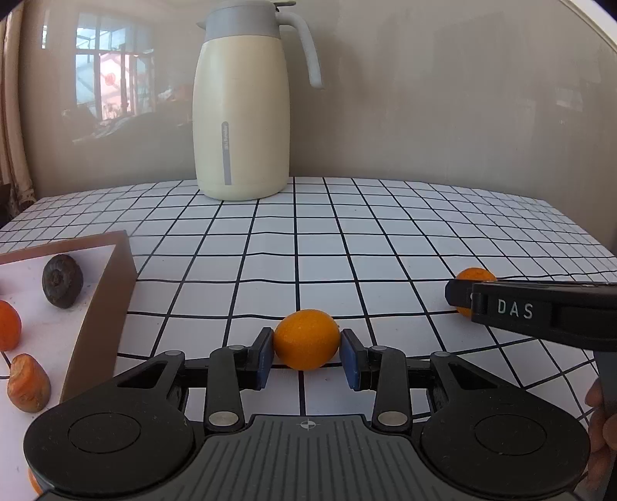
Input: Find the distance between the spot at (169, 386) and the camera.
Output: 0.070m
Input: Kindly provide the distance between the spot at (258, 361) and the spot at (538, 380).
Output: 0.186m
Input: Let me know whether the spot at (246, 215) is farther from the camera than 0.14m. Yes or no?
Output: Yes
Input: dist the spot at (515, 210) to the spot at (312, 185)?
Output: 0.359m
